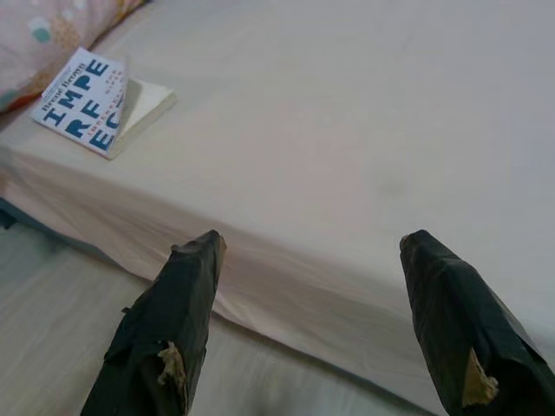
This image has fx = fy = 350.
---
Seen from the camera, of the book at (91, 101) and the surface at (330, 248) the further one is the book at (91, 101).
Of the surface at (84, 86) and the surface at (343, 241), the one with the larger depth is the surface at (84, 86).
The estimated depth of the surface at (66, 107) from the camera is twenty inches.
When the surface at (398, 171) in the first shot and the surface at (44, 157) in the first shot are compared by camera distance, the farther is the surface at (44, 157) in the first shot.
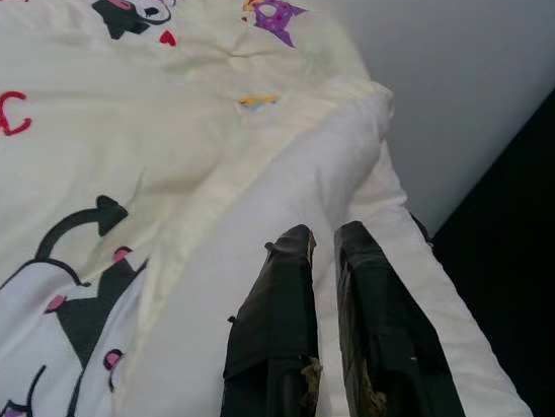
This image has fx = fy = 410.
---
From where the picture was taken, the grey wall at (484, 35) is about thirty-two inches away.
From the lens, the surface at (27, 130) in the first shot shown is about twenty-one inches away.
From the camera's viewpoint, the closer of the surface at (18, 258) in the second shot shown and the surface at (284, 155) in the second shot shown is the surface at (18, 258) in the second shot shown.
